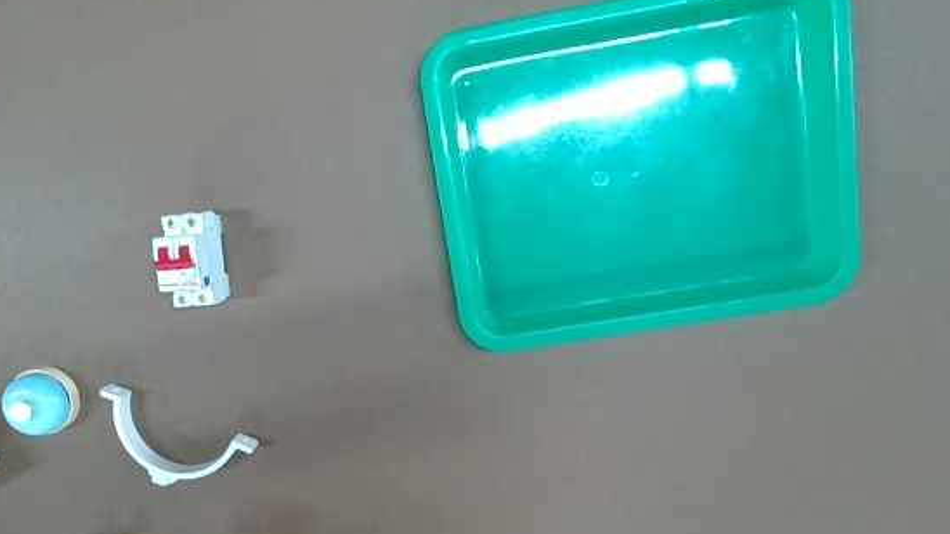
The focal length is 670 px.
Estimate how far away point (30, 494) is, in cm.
66.8
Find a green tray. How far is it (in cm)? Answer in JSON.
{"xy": [644, 155], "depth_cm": 56.4}
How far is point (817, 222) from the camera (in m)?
0.561
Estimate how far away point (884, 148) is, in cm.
55.0
